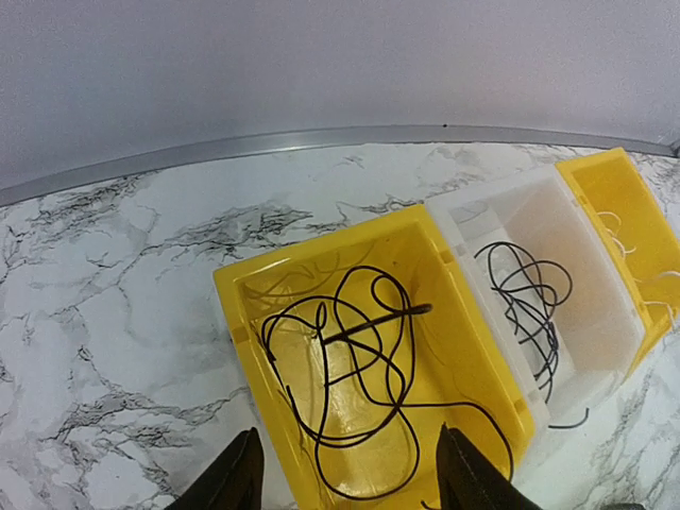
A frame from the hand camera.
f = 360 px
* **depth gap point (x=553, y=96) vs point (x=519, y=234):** 0.049 meters
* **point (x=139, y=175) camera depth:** 0.267 meters
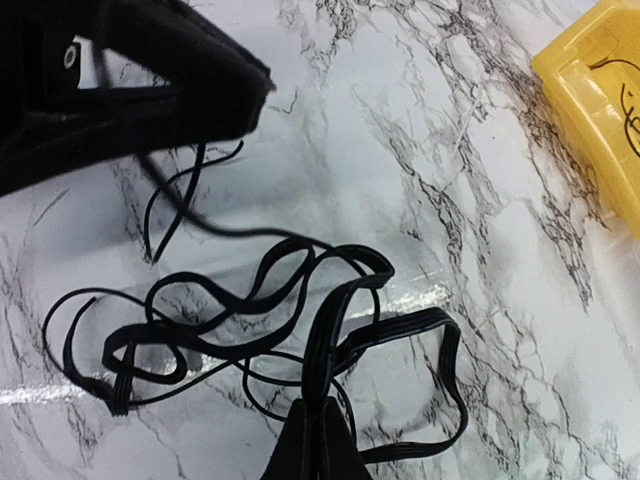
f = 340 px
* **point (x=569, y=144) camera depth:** 0.169 meters
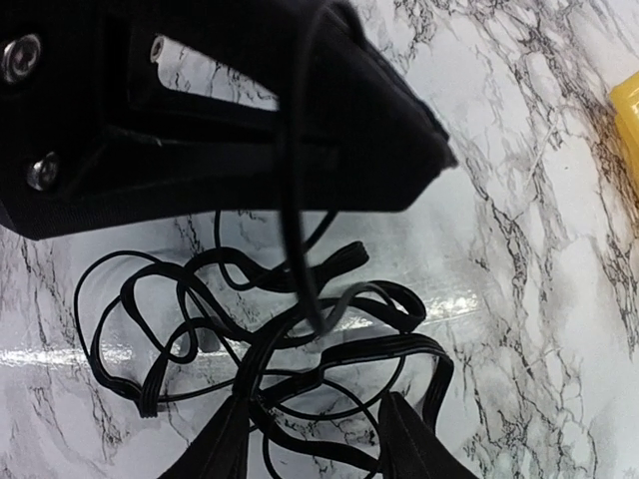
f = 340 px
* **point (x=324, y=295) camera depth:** 0.132 meters
